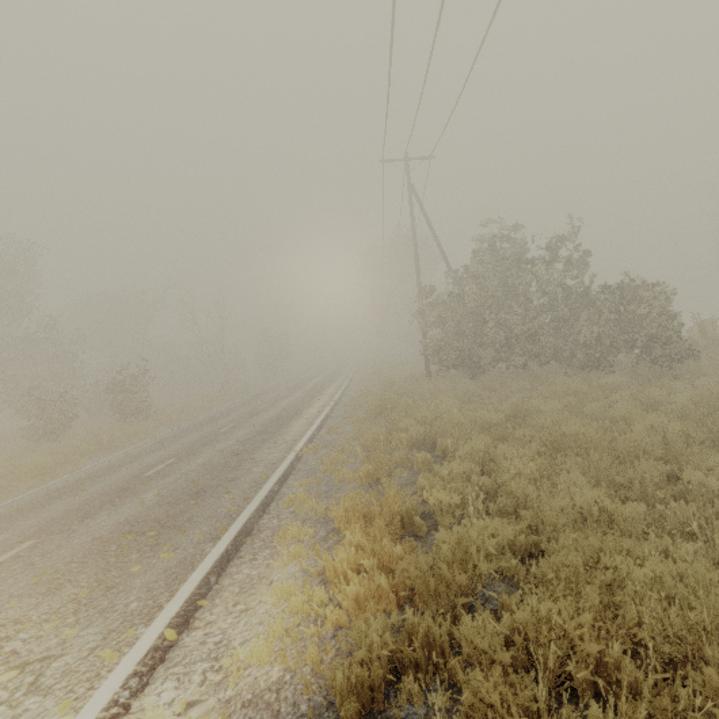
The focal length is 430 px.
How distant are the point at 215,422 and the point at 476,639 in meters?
16.8

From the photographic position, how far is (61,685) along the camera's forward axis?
12.9 ft

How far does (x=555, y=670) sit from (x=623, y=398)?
9.75 meters

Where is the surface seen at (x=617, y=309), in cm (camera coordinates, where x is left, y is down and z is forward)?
(-897, -175, 1524)

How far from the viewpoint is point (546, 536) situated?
211 inches

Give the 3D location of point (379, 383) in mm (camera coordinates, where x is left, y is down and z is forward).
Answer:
(-1146, 1366, 26094)

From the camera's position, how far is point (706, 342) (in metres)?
14.6

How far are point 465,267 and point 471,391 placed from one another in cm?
675

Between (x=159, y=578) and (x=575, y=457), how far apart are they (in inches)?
270

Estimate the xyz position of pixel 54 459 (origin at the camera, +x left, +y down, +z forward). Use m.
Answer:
(11.10, 3.60, 15.78)

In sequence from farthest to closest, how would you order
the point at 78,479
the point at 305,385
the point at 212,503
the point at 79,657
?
the point at 305,385 → the point at 78,479 → the point at 212,503 → the point at 79,657

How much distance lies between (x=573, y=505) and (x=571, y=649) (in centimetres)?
290

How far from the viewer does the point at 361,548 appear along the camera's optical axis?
5501 millimetres

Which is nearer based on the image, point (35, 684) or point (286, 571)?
point (35, 684)

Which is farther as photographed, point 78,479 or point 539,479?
point 78,479

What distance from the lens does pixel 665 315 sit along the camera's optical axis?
556 inches

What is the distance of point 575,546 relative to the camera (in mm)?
4996

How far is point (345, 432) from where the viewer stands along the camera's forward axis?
13.7 m

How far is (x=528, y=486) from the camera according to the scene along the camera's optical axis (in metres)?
6.36

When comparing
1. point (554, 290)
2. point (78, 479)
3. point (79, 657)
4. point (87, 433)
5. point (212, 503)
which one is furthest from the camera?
point (87, 433)

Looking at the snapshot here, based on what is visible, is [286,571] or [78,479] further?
[78,479]
